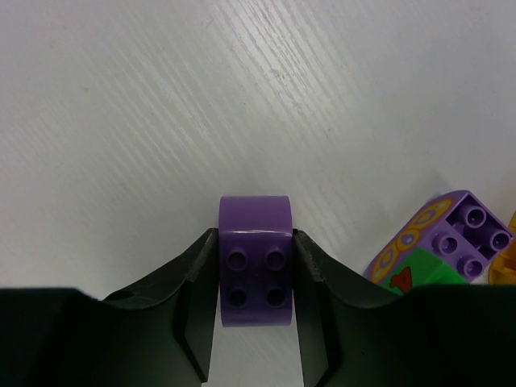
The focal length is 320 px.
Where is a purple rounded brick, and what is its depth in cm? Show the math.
Position in the image: (255, 258)
Edges: (255, 196), (257, 325)
Span in the image = sqrt((257 - 255)**2 + (325 - 196)**2) = 129 px
Real span ~ 5.5 cm
Depth = focal length * real span / span in the image = 320 * 5.5 / 129 = 13.6 cm
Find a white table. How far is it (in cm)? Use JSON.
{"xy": [121, 97], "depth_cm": 13.8}
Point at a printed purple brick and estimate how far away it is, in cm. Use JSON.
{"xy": [455, 234], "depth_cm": 13.1}
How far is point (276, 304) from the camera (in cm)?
13.2
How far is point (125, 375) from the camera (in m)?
0.054
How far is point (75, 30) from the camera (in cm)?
13.4
